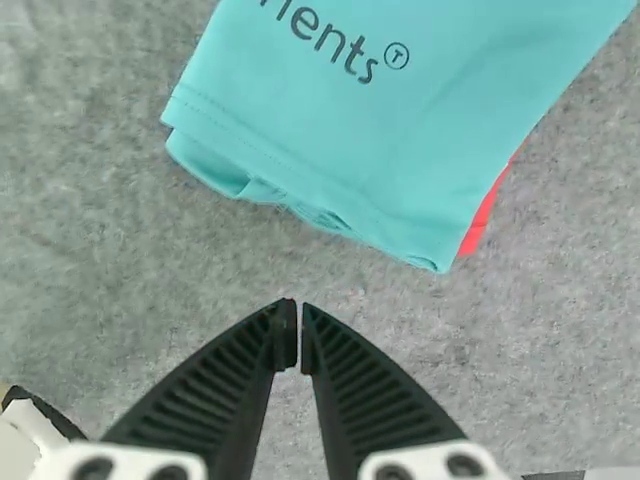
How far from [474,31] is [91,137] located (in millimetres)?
187

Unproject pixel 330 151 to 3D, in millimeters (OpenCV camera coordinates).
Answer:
(0, -40, 202)

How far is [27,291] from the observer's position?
0.772ft

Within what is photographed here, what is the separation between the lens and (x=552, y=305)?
29.7 centimetres

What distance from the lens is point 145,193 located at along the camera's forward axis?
230mm

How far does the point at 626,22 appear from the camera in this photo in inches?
9.88

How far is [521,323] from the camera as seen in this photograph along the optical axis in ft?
0.976

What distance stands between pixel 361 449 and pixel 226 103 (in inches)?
5.79

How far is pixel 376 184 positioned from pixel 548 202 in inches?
5.03

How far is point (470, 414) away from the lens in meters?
0.314

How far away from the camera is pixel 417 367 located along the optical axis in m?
0.294

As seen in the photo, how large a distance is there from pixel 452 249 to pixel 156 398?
146 mm

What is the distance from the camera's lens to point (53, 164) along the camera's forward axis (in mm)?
219

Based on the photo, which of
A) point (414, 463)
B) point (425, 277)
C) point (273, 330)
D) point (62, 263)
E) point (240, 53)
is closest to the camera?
point (414, 463)

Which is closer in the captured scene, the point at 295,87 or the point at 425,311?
the point at 295,87

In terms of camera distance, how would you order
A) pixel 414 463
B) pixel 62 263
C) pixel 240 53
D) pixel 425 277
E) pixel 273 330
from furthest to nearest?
pixel 425 277, pixel 62 263, pixel 240 53, pixel 273 330, pixel 414 463

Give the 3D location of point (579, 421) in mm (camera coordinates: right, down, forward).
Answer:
(185, 134, 334)

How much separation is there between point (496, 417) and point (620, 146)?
0.642ft

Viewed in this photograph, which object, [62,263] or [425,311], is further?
[425,311]

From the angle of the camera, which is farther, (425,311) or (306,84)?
(425,311)

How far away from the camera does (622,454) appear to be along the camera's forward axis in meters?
0.353

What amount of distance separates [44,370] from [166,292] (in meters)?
0.080

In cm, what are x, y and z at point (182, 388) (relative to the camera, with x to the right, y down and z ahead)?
(-3.0, 3.1, 9.4)
